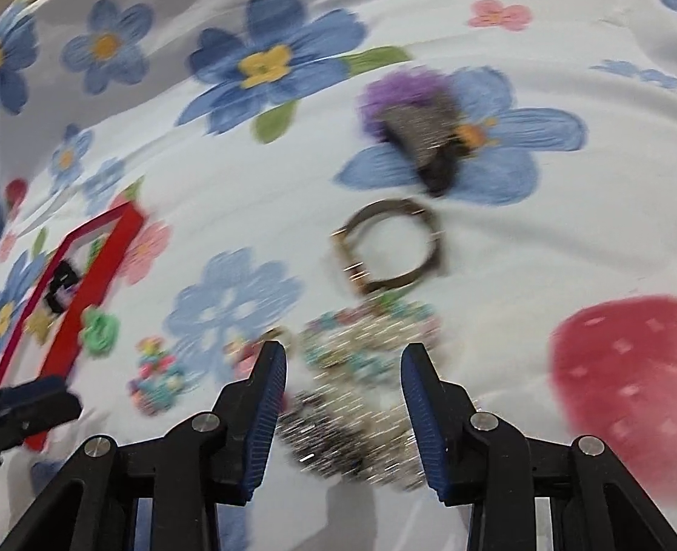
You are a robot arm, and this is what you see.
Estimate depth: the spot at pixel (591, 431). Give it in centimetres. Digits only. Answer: 11
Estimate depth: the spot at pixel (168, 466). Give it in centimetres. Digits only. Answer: 6
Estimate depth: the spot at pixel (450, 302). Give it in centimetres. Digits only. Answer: 18
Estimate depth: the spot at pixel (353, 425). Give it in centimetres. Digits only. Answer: 16
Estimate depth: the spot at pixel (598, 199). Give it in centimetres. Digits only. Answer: 17
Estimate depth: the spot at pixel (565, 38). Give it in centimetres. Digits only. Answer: 28
